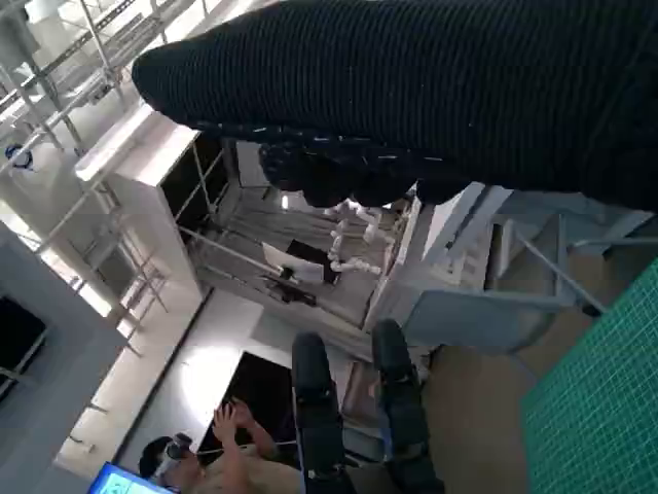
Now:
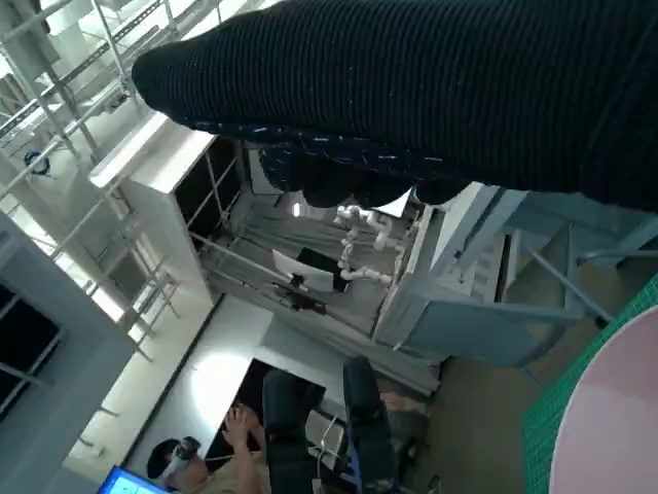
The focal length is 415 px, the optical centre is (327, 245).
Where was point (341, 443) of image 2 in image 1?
hidden
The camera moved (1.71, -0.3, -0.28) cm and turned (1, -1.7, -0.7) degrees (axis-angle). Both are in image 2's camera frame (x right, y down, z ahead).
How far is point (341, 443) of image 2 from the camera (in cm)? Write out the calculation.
Match in image 1: hidden, so can't triangulate
Estimated depth: about 301.6 cm
